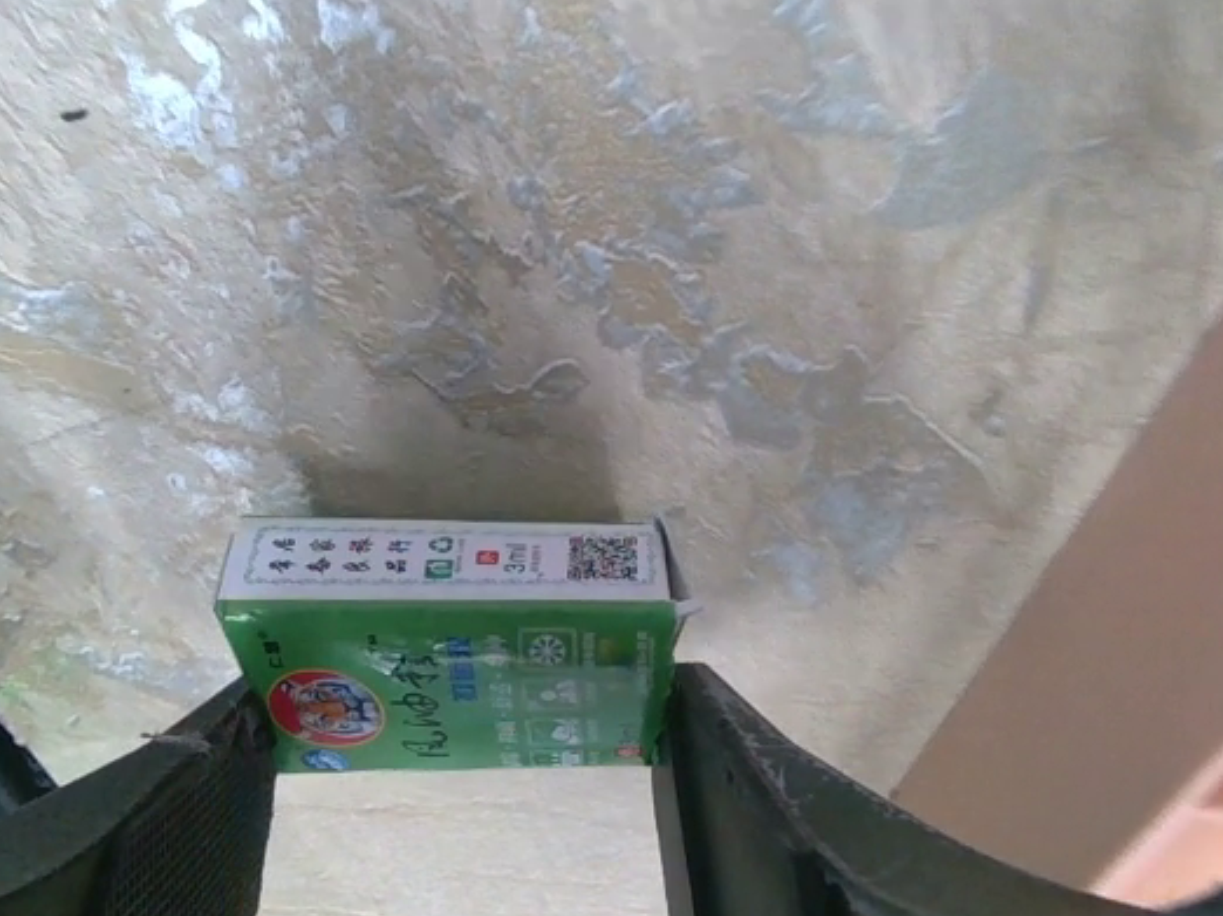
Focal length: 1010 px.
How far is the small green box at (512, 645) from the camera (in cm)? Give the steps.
Real size ≈ 5.3 cm
Edge pixels: (233, 645), (673, 645)
Size in pixels = 673 − 233 = 440 px
Depth = focal length × real size ÷ size in pixels = 1010 × 5.3 ÷ 440 = 12.2 cm
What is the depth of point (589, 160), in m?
0.12
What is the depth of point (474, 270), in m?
0.12
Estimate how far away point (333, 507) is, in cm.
14.5
